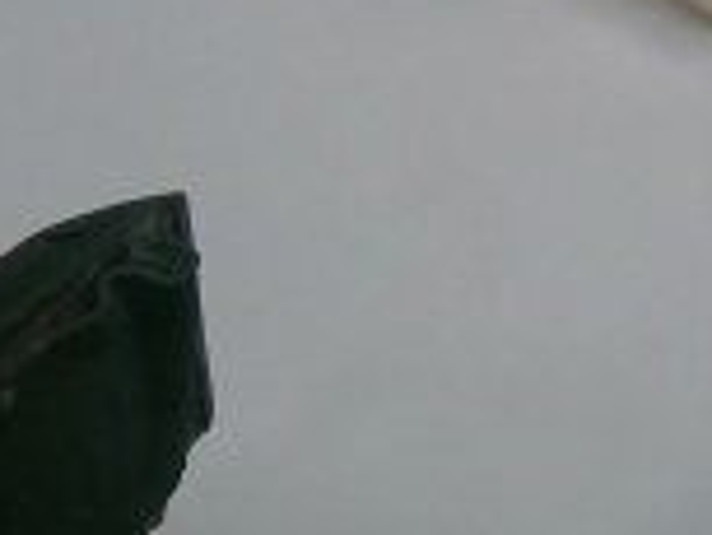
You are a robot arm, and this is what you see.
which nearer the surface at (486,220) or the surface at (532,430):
surface at (532,430)
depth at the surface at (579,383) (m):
0.232
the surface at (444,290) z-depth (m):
0.253
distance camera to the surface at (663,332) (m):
0.245
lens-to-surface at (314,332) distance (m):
0.242
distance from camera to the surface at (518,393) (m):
0.230
